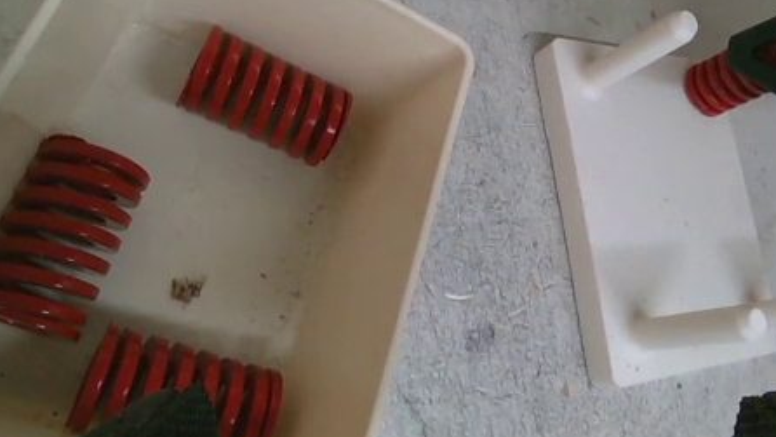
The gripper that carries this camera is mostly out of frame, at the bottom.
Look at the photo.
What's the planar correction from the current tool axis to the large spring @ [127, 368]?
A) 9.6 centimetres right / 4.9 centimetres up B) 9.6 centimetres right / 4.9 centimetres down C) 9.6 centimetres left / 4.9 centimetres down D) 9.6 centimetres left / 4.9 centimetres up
C
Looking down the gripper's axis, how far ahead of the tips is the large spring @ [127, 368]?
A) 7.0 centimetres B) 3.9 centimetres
A
